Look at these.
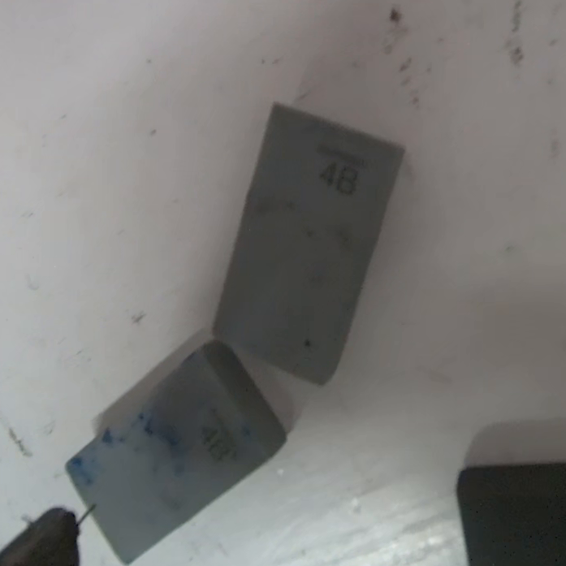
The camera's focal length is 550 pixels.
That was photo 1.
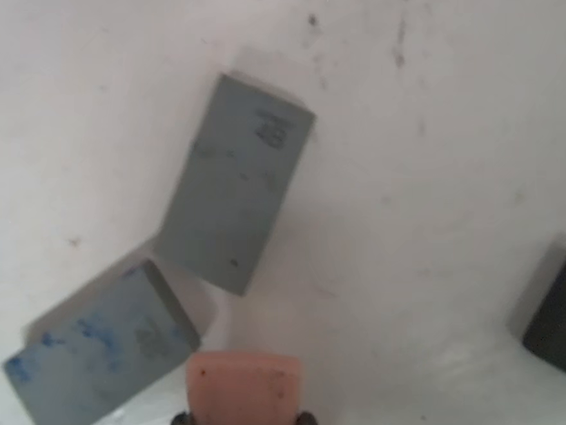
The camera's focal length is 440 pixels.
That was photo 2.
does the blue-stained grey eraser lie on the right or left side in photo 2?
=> left
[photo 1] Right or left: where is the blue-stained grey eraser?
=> left
